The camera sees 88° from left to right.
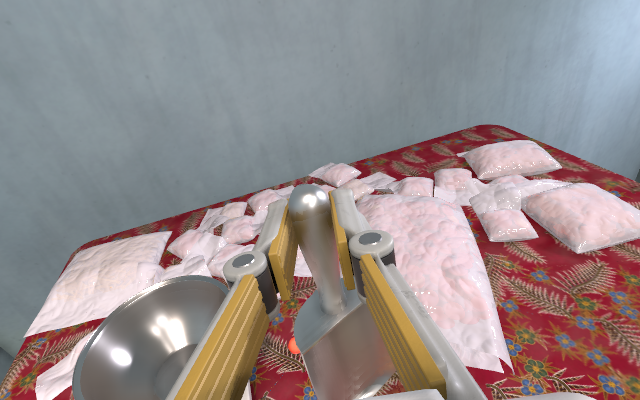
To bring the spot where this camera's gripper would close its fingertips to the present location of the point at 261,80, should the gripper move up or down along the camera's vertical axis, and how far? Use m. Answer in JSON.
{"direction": "up", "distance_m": 0.364}

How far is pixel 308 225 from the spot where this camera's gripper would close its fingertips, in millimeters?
9

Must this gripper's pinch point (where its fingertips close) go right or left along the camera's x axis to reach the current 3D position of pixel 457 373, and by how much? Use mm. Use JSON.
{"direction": "right", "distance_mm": 35}

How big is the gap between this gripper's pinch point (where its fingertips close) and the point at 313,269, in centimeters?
2.7

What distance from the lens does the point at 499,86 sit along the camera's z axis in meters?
1.211

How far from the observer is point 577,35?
1.197 m

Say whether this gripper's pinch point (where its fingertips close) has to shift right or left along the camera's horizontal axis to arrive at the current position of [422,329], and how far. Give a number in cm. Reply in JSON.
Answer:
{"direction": "right", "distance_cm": 2.9}

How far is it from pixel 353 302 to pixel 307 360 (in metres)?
0.048

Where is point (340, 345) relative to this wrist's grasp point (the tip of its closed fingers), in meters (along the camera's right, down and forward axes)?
(0.019, 0.097, 0.081)

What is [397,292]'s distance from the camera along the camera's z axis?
9.6cm

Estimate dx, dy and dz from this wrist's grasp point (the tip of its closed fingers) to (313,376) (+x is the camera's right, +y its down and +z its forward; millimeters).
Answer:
(-1, 102, 48)

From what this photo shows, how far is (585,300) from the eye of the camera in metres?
0.497

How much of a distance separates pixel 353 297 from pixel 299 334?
0.133ft

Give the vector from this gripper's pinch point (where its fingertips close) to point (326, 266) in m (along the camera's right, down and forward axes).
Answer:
(0.007, 0.022, 0.009)

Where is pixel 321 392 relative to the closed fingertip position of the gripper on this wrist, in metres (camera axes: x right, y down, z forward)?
(0.004, 0.120, 0.060)

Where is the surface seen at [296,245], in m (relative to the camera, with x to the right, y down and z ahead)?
(-0.012, 0.024, 0.173)

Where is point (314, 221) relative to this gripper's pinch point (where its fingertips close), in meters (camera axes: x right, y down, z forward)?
(0.001, -0.004, -0.009)

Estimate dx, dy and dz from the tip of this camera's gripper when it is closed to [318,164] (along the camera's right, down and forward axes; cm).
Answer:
(-0.2, -13.8, 98.8)

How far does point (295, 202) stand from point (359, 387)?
0.669 ft

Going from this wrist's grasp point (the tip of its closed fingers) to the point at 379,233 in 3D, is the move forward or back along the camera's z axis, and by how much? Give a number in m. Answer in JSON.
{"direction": "back", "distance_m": 0.044}
